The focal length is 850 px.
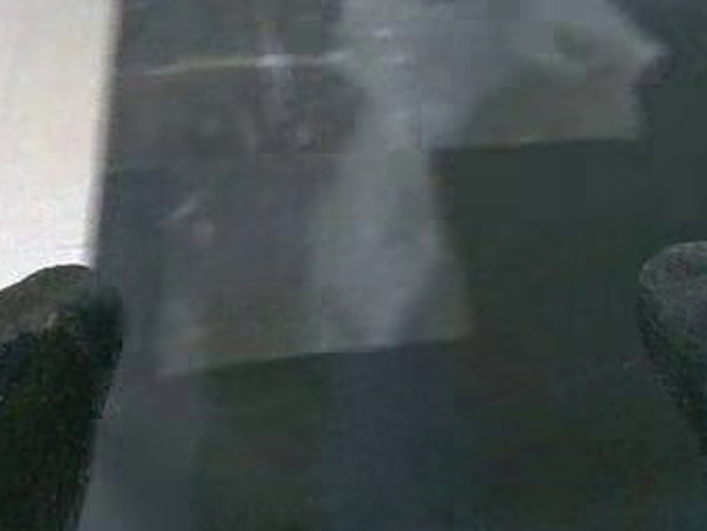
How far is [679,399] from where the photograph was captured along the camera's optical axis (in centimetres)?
9.7

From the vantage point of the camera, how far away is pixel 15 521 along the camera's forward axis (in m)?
0.073

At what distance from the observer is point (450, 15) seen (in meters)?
0.244

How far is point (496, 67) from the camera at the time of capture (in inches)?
9.22

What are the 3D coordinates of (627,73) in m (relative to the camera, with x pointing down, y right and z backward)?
(-0.053, 0.075, -0.229)

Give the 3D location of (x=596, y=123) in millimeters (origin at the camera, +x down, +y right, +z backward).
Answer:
(-38, 64, -222)

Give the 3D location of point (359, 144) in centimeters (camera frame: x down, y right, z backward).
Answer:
(-3.3, 0.2, -22.6)

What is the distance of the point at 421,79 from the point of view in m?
0.234

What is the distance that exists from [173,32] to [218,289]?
0.293 feet

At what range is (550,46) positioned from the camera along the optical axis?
0.773 feet

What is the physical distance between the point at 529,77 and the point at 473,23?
0.025m

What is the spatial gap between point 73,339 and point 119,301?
0.014 meters

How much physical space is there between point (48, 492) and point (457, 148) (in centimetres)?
16.2

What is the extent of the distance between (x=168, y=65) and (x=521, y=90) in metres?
0.102

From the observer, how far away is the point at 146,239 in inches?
8.46

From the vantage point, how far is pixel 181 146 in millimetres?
229

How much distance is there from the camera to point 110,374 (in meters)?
0.099

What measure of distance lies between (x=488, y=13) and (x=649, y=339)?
16.3 centimetres
